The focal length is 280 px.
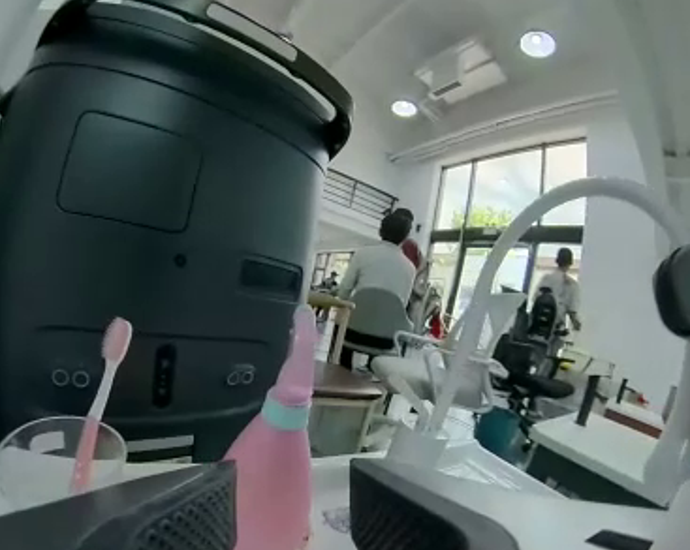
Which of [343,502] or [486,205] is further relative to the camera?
[486,205]

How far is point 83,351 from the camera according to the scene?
0.238 metres

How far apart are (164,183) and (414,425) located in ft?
1.321

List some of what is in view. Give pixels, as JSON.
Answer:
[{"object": "bottle", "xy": [271, 483]}]

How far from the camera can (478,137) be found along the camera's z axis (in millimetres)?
5689

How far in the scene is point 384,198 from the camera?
24.019ft

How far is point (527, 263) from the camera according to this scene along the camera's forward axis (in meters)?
4.961

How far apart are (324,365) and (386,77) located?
6.429 meters

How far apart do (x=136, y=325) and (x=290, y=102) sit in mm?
389

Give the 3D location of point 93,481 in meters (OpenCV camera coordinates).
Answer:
(-0.163, 0.131, 0.109)

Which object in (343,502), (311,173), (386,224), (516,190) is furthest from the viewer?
(516,190)

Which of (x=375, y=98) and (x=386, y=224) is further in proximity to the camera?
(x=375, y=98)

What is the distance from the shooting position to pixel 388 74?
216.22 inches

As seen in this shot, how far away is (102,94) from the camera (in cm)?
24.1

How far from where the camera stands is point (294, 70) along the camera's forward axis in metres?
0.359

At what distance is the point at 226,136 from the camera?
0.355m

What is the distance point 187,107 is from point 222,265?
21.4 centimetres

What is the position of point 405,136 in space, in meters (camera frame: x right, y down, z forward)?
(1.543, -3.484, 7.052)
